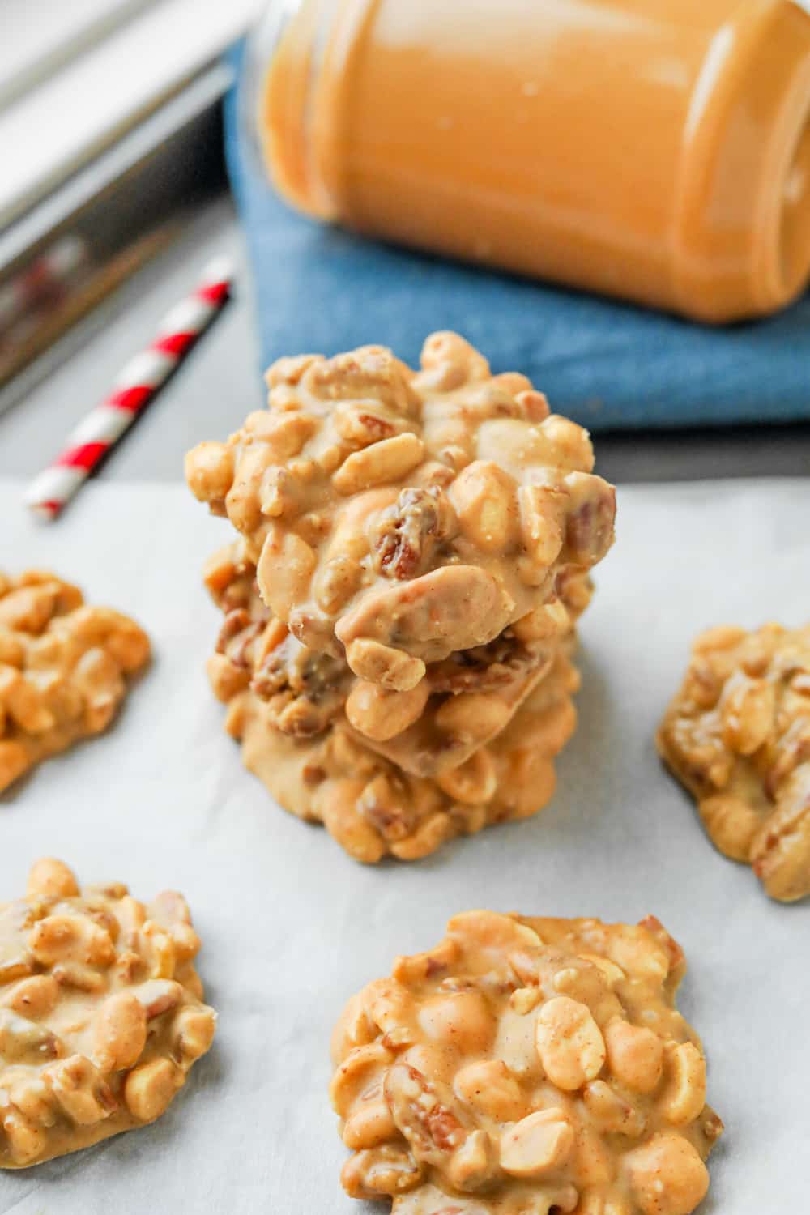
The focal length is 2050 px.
depth from camera for the red and white striped straw at [130, 393]
(Unit: cm) Leave out the unit. -> 44.6
depth from camera for the roasted peanut at [569, 1042]
(Unit: cm) Leave out the unit. -> 30.9
depth from camera for the stack of peanut clusters
(Unit: cm) Leave out the unit. -> 30.5
depth from camera for the point at [219, 347]
(Unit: cm) Leave out the unit. -> 46.6
depth from camera for the point at [213, 367]
(Unit: cm) Leave out the unit. -> 46.0
depth from camera for the point at [671, 557]
(Unit: cm) Leave out the unit. -> 40.8
